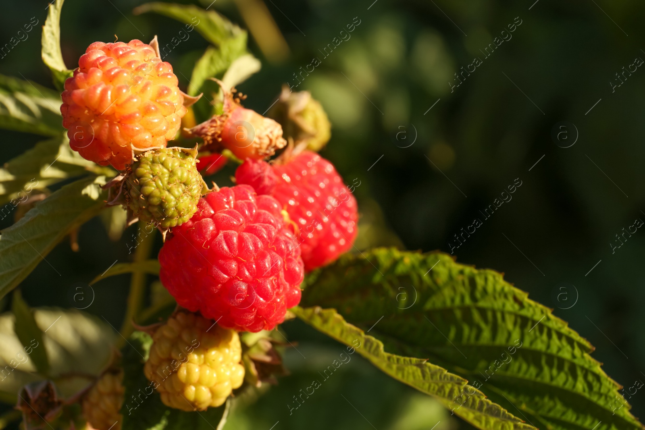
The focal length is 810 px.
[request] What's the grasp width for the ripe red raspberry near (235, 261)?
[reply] 0.7 inches
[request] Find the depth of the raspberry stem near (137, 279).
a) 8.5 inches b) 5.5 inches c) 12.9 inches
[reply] b
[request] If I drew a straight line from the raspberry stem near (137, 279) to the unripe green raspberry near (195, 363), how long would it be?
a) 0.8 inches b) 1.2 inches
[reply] b
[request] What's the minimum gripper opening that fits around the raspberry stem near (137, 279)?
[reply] 0.1 inches
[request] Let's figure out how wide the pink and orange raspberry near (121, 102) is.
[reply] 0.7 inches
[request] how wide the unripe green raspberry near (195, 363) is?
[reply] 0.5 inches
